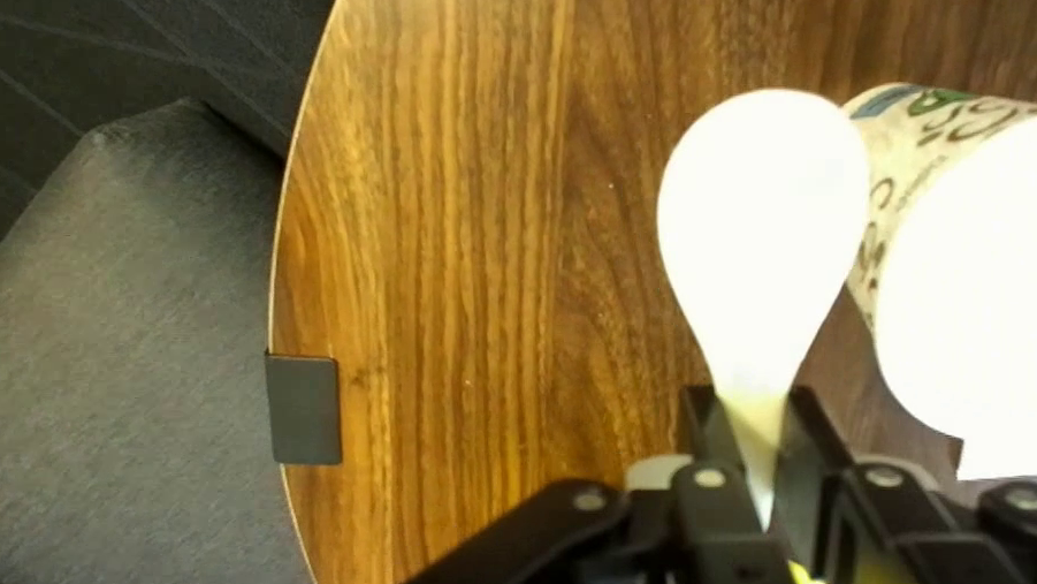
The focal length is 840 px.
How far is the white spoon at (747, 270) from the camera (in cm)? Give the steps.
Real size ≈ 3.6 cm
Endpoints: (657, 232), (832, 306)
Size in pixels = √((832 − 657)² + (306 − 232)²) = 190 px
Distance = focal length × real size / size in pixels = 840 × 3.6 / 190 = 15.9 cm
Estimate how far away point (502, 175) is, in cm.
30.1
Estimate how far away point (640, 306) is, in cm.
32.8
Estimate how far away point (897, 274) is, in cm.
20.1
